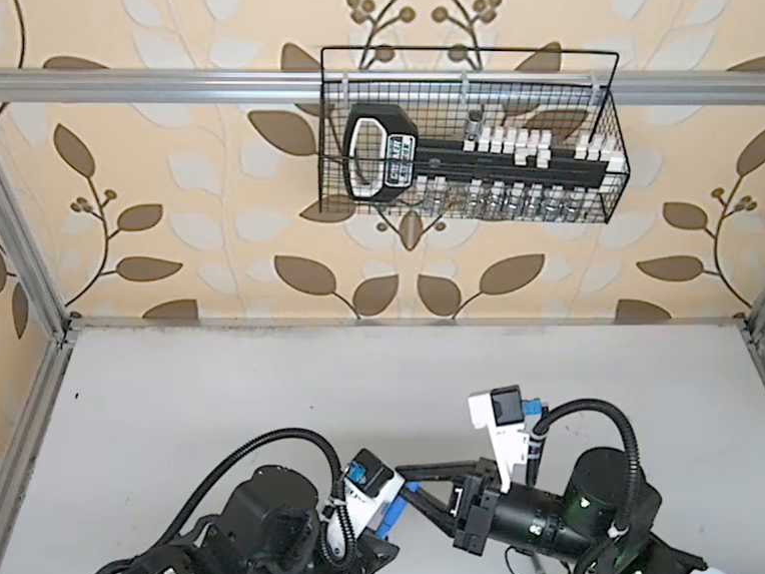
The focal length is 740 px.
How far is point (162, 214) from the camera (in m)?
1.11
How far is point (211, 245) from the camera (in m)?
1.14
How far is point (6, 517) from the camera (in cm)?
103.2
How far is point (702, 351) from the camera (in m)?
1.19
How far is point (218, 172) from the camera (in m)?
1.04
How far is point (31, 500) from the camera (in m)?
1.03
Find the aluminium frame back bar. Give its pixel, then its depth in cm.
(552, 85), 91.5 cm
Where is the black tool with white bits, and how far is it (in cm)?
(518, 150), 83.2 cm
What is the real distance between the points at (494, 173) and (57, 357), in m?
0.79
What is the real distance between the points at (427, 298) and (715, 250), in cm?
45.4
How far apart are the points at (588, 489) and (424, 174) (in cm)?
44.8
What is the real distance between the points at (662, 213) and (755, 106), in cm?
18.0
